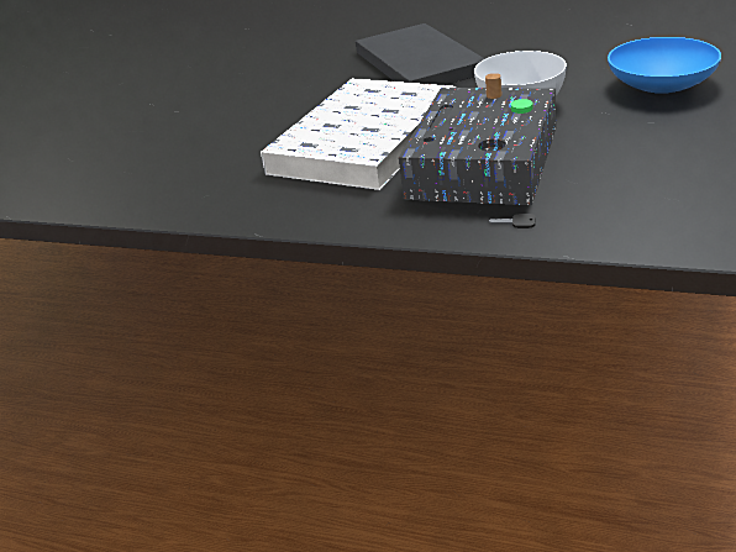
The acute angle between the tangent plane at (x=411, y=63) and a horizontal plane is 0°.
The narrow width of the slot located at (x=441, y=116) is 17 mm.
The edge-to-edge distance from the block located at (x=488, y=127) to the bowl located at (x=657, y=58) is 119 mm.
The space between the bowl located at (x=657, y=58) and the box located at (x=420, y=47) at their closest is 190 mm.
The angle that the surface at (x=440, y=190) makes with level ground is 90°.
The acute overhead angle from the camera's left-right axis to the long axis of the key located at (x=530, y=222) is 11°.
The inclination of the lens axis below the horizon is 34°.
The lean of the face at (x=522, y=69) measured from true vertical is 22°.
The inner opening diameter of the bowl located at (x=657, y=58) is 146 mm.
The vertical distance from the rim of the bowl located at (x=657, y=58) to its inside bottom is 43 mm.
